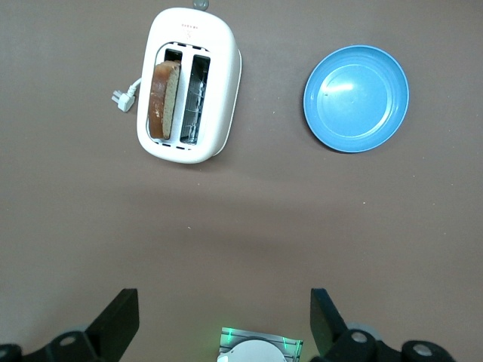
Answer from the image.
Query: Please report the up or down distance, in the wrist camera image, between the gripper's pointing line and the toaster located at (190, 37).
A: 9.7 inches up
B: 9.7 inches down
Result: A
Query: How far in the gripper's pointing direction does the toaster located at (190, 37) lie beyond the fingertips?
A: 10.6 inches
B: 4.9 inches
C: 15.6 inches
D: 7.2 inches
Result: A
Query: What is the lateral distance, with direction, from the gripper tips to the toaster located at (190, 37)?
A: 2.6 inches to the right
B: 2.6 inches to the left
Result: B
